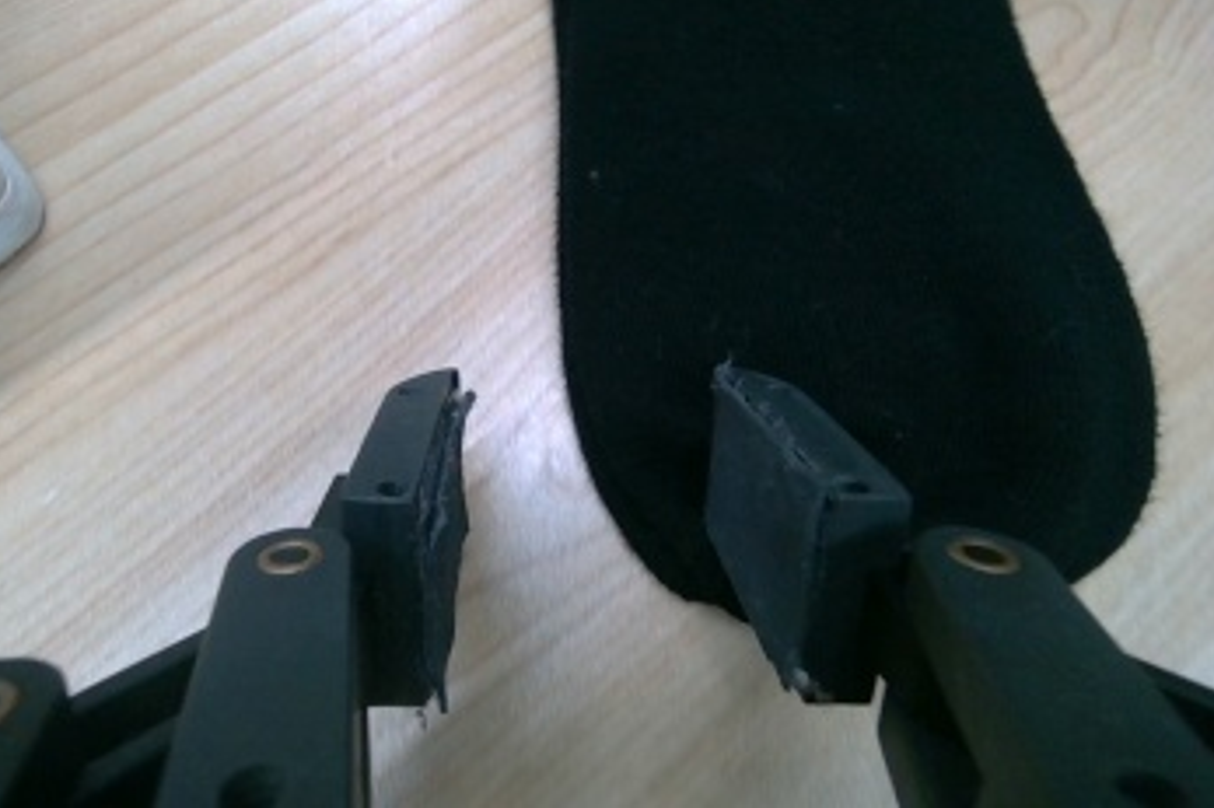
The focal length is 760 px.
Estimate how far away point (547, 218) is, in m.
0.133
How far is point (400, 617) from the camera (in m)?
0.072
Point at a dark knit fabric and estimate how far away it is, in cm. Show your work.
Location: (830, 222)
Opposite edges: (561, 290), (1120, 277)
Size in pixels = sqrt((1120 - 561)**2 + (290 - 277)**2) = 559 px
Physical size ~ 9.3 cm
Distance from the camera = focal length * physical size / size in pixels = 760 * 9.3 / 559 = 12.6 cm
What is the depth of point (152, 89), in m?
0.152
